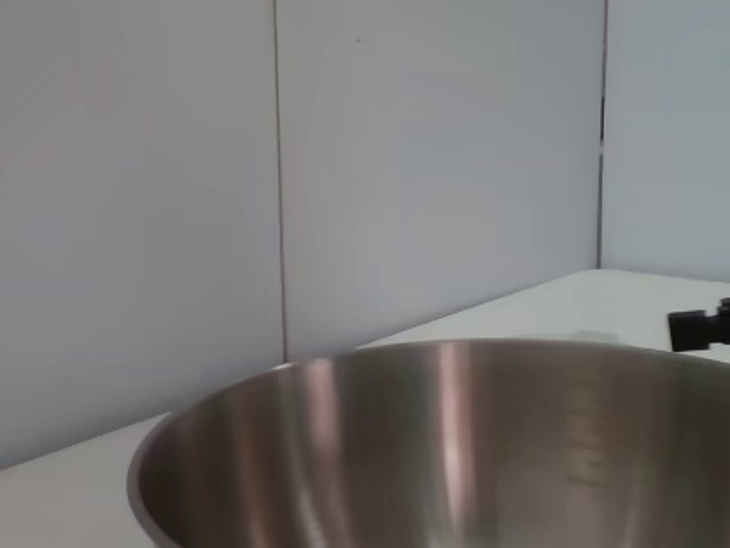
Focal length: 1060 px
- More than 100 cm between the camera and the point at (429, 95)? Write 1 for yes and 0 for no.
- 0
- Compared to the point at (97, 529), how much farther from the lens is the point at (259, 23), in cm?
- 15.6 cm.
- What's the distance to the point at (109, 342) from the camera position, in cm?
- 57.7 cm.
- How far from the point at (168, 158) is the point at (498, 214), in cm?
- 33.1 cm.
